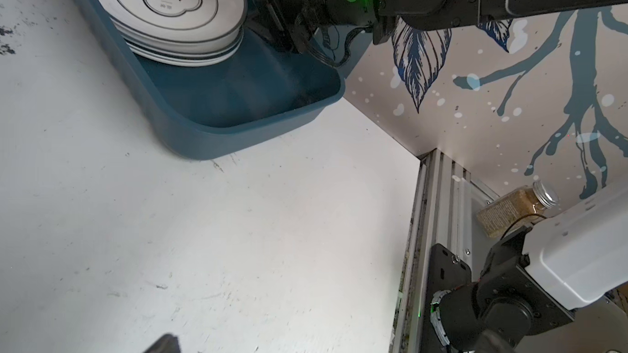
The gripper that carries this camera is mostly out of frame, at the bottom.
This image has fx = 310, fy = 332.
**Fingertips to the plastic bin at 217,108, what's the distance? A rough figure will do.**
That's about 327 mm.

